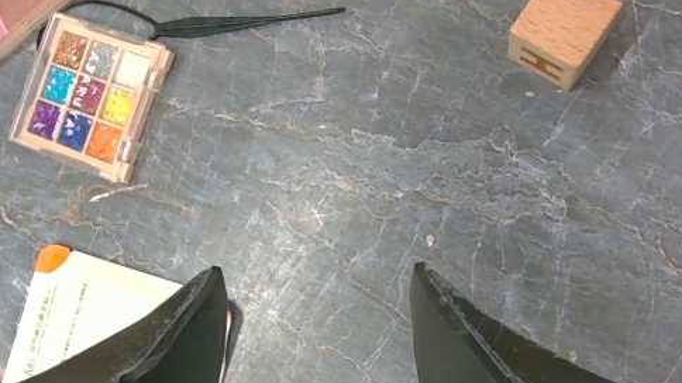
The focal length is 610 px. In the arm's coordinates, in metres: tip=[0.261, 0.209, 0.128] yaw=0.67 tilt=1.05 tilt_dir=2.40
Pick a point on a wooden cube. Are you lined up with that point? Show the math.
Wooden cube: at (569, 14)
Spot straight below the gripper: (393, 289)
Error right in the image ≈ 0.073 m
Error up in the image ≈ 0.100 m
Image right, in the arm's axes = (cos(yaw), sin(yaw)) = (cos(0.67), sin(0.67)) = (0.784, 0.621)
Image up, in the arm's axes = (-sin(yaw), cos(yaw)) = (-0.621, 0.784)
Move = error right · image right + error up · image up = 0.073 · (0.784, 0.621) + 0.100 · (-0.621, 0.784) = (-0.005, 0.124) m
Target = tip + move = (0.261, 0.209) + (-0.005, 0.124) = (0.256, 0.333) m
Length of the move = √((-0.005)² + 0.124²) = 0.124 m
Lined up (within 0.02 m)? 0.124 ≥ 0.02, so no
